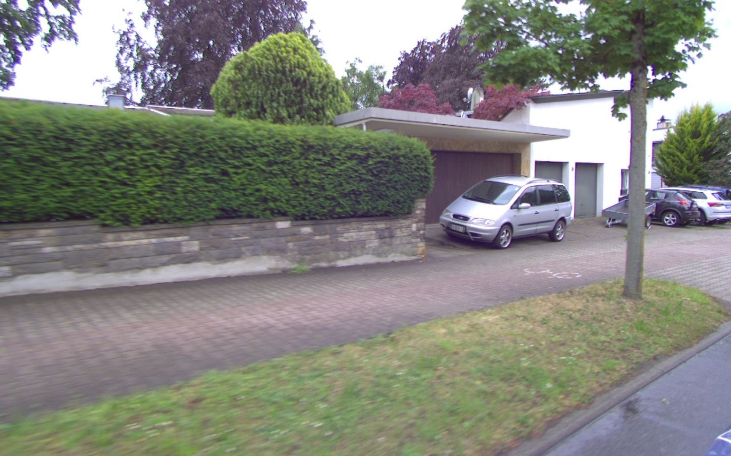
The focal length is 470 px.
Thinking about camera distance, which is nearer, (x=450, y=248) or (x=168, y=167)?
(x=168, y=167)

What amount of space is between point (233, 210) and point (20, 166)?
2883 millimetres

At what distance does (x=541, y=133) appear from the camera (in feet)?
48.6

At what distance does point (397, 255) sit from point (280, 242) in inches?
108

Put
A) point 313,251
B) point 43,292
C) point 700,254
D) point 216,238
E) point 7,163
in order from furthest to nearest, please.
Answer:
point 700,254 → point 313,251 → point 216,238 → point 43,292 → point 7,163

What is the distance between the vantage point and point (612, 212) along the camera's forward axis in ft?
60.9

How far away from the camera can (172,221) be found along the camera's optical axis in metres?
6.66

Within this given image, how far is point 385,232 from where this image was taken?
9.28m

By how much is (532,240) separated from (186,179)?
395 inches

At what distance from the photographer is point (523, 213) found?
1238 centimetres

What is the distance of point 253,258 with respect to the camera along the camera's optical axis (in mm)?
7540

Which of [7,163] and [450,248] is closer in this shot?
[7,163]

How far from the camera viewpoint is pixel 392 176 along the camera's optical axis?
910 cm

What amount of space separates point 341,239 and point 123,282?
12.1 ft

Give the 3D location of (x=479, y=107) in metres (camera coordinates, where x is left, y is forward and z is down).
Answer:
(-4.56, 18.77, -4.67)

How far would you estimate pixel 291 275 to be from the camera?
7.49m

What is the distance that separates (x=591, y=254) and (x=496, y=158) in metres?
6.09

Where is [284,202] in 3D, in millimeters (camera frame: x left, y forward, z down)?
(1347, 7742, -415)

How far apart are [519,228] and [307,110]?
20.5 feet

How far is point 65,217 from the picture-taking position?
19.9ft

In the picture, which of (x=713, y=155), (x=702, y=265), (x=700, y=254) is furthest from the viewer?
(x=713, y=155)

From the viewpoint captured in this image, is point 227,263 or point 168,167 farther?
point 227,263

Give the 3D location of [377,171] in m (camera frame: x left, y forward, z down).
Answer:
(-0.22, 8.89, -1.03)
